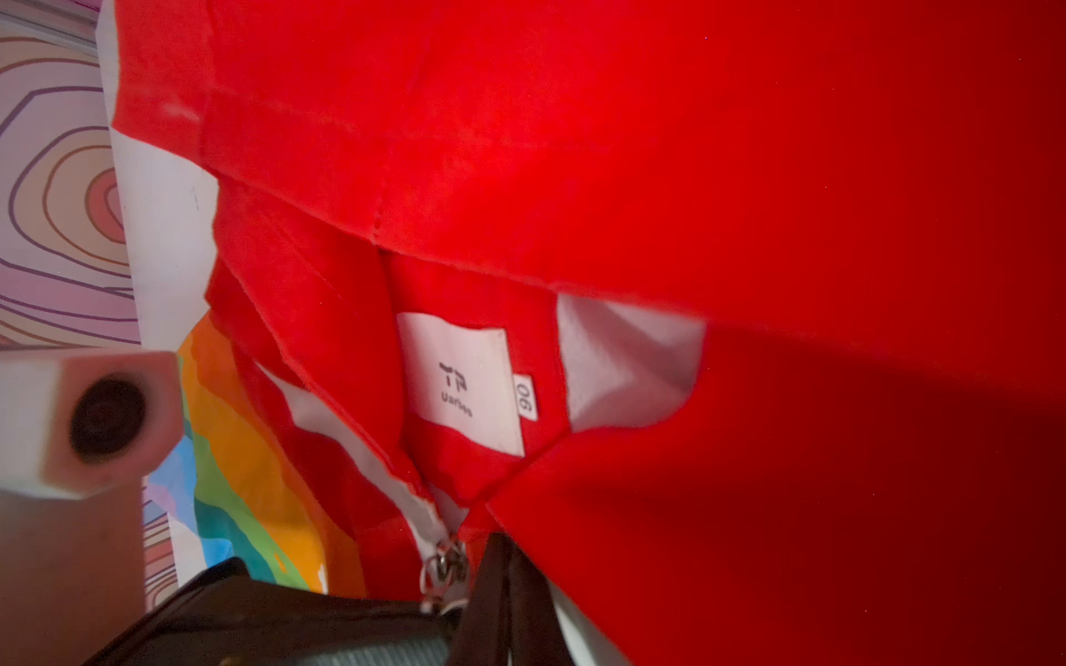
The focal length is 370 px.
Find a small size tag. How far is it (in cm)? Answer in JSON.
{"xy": [523, 382], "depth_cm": 9.0}
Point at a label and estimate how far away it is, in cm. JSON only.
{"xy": [457, 362], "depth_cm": 10.2}
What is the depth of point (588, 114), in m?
0.053
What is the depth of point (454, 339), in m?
0.100
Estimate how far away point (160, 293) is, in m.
0.349
